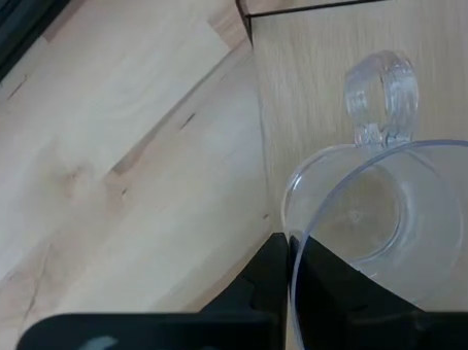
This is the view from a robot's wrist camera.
In reality, the handle is 3.4 cm wide.
Seen from the camera, the handle lies at a depth of 15.8 cm.
